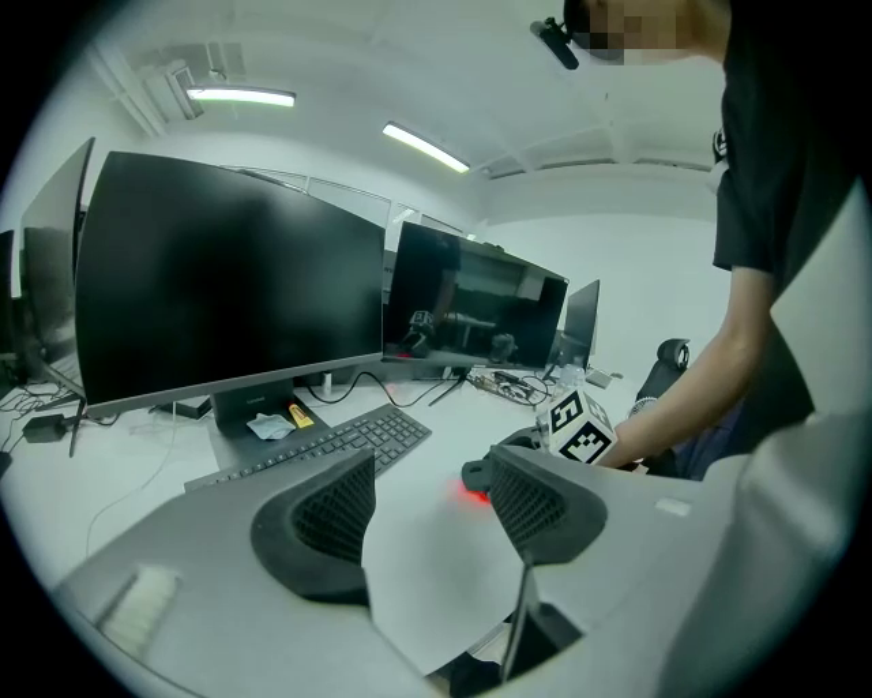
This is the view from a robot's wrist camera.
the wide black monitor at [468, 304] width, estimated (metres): 0.37
